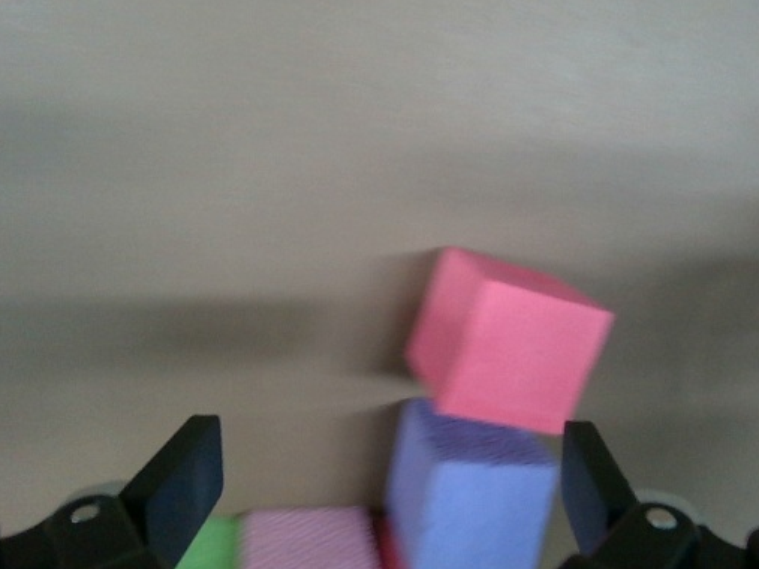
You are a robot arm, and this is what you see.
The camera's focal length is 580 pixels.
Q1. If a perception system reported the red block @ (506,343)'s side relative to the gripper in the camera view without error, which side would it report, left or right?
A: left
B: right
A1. B

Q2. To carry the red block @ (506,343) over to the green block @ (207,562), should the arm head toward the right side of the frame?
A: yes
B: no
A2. B

